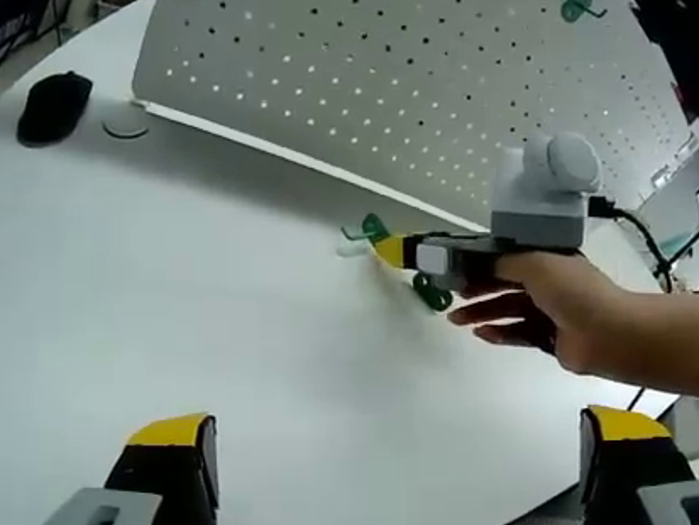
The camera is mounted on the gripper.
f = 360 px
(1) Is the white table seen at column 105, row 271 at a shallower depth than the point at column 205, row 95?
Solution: Yes
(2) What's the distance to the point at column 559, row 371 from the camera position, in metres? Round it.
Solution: 0.38 m
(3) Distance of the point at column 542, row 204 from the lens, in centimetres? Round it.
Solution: 20 cm
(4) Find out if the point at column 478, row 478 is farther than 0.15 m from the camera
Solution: Yes
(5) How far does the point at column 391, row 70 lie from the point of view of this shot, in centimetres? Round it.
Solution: 30 cm
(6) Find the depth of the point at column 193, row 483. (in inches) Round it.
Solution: 3 in
